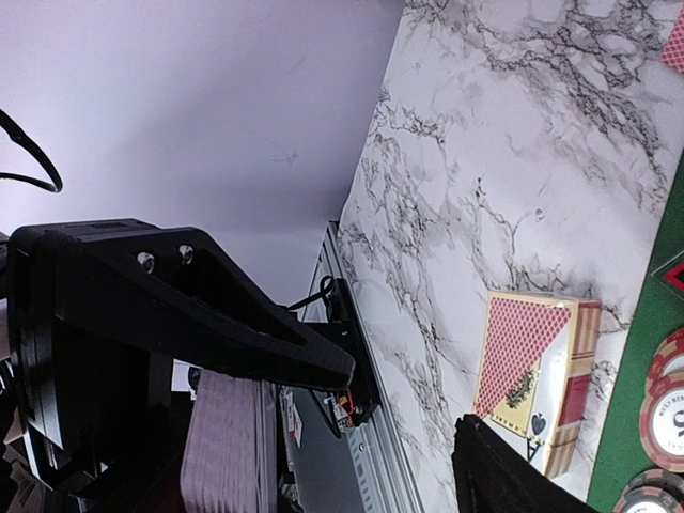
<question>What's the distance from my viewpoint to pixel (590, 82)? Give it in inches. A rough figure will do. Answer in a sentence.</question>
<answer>From the viewpoint of this photo, pixel (590, 82) is 6 in away.</answer>
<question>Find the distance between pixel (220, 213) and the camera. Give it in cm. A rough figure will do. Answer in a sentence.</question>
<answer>In camera coordinates, pixel (220, 213) has a depth of 55 cm.</answer>
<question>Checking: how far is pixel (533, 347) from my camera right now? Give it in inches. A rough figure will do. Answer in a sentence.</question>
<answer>The camera sees pixel (533, 347) at a depth of 6 in.</answer>
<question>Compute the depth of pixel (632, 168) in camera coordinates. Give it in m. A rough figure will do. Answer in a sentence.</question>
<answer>The distance between the lens and pixel (632, 168) is 0.13 m.</answer>
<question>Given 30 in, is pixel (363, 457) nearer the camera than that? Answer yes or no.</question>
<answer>Yes</answer>
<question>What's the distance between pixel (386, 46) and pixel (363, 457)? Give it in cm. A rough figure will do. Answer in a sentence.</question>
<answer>A string stretched from pixel (386, 46) to pixel (363, 457) would measure 52 cm.</answer>
